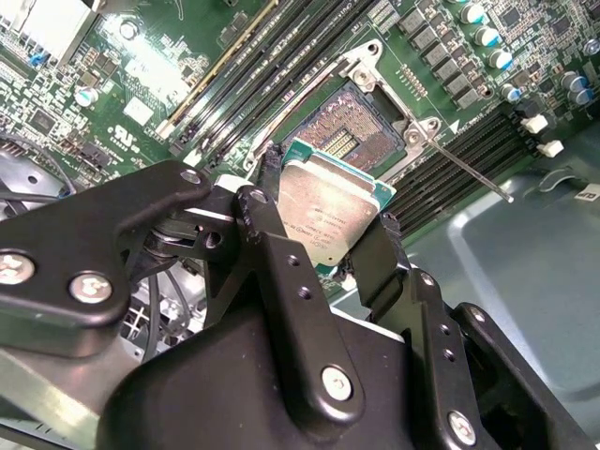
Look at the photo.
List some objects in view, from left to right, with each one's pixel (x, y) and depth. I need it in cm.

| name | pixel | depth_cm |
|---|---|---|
| silver capacitor | [86, 97] | 19.6 |
| green motherboard | [121, 89] | 20.2 |
| metal CPU socket | [326, 204] | 14.5 |
| silver capacitor | [472, 13] | 17.4 |
| silver capacitor | [510, 93] | 19.6 |
| silver capacitor | [572, 82] | 19.3 |
| silver capacitor | [583, 97] | 19.6 |

